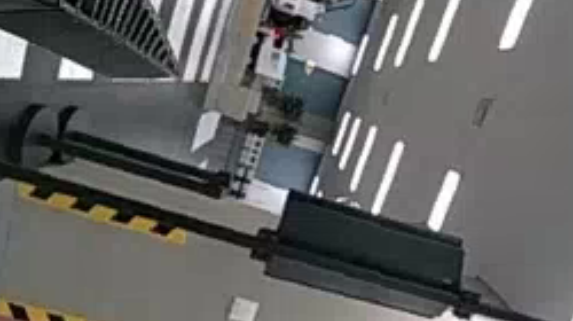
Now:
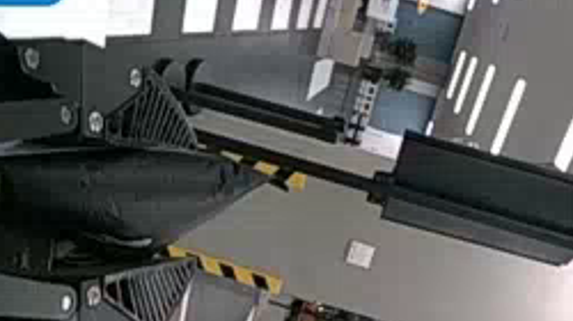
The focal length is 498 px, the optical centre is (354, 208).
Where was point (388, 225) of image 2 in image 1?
[271, 282]
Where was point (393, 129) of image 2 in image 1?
[279, 183]
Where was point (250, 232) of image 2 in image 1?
[124, 290]
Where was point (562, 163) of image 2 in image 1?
[435, 222]
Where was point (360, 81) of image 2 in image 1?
[247, 134]
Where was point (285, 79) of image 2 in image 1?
[168, 129]
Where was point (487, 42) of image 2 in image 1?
[369, 105]
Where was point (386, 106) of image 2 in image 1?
[272, 159]
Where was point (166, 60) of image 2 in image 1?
[37, 106]
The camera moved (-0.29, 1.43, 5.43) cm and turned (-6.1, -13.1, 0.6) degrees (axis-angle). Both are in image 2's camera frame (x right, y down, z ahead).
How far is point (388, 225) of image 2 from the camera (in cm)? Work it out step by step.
In image 1: (271, 282)
Lens distortion: small
Corrected for the turn = (271, 282) rotated by (6.1, 13.1, -0.6) degrees = (387, 228)
Shift in y = 228 - 225 = 3 px, too small to triangulate
Depth by eye ≈ 240.5 cm
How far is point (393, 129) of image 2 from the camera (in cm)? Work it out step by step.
In image 1: (279, 183)
Lens distortion: small
Corrected for the turn = (279, 183) rotated by (6.1, 13.1, -0.6) degrees = (393, 130)
Shift in y = 130 - 129 = 1 px, too small to triangulate
Depth by eye ≈ 921.4 cm
